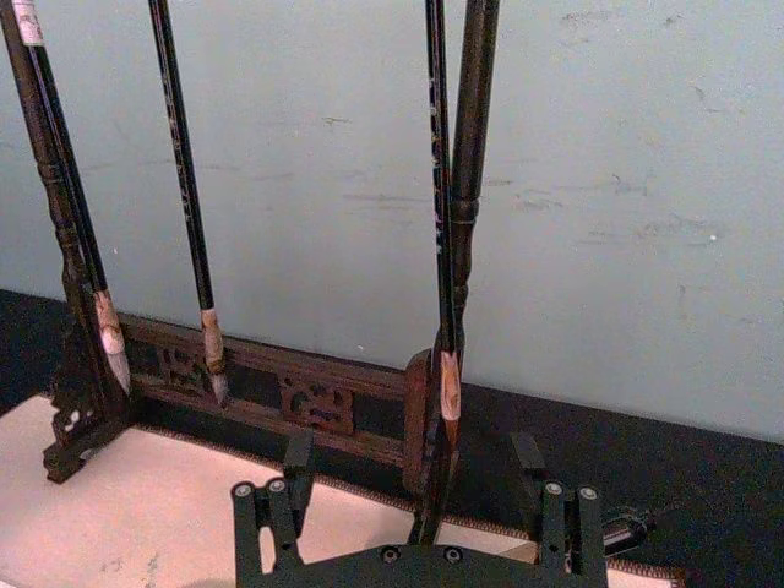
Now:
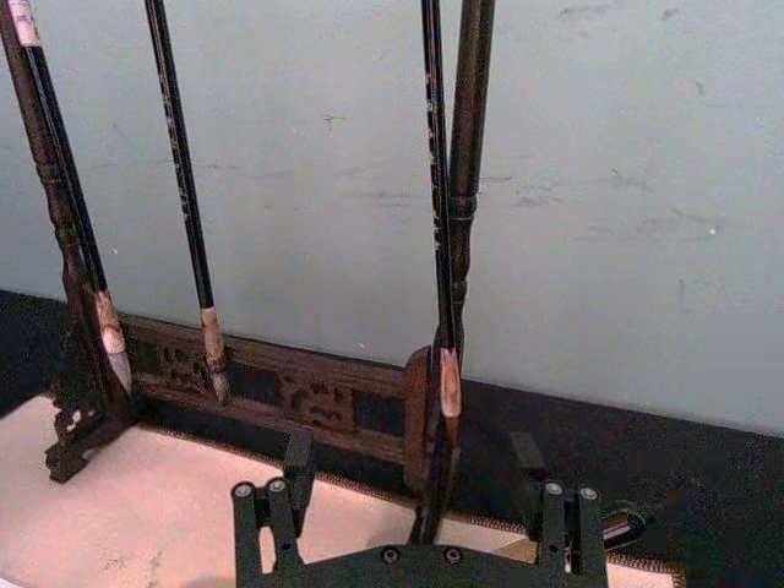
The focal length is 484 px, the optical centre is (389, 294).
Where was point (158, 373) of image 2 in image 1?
[158, 373]
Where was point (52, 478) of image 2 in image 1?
[49, 478]
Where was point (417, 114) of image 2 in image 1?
[420, 118]
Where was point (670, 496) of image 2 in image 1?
[669, 502]
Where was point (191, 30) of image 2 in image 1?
[194, 31]
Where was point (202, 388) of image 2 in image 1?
[201, 390]
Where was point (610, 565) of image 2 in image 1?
[610, 570]
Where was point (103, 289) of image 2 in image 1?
[103, 289]
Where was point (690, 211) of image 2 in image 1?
[690, 216]
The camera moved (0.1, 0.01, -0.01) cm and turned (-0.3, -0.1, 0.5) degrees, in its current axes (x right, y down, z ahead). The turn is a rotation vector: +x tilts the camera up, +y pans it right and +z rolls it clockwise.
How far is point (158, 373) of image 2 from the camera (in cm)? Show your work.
Match in image 1: (158, 373)
Lens distortion: small
With the camera's turn undone = (158, 373) rotated by (0.3, 0.1, -0.5) degrees = (160, 372)
Parallax in x = 160 − 158 = 2 px, too small to triangulate
Depth ≈ 32.9 cm
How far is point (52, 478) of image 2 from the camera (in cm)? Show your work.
Match in image 1: (49, 478)
Lens distortion: small
With the camera's turn undone = (49, 478) rotated by (0.3, 0.1, -0.5) degrees = (53, 478)
Parallax in x = 53 − 52 = 1 px, too small to triangulate
Depth ≈ 33.5 cm
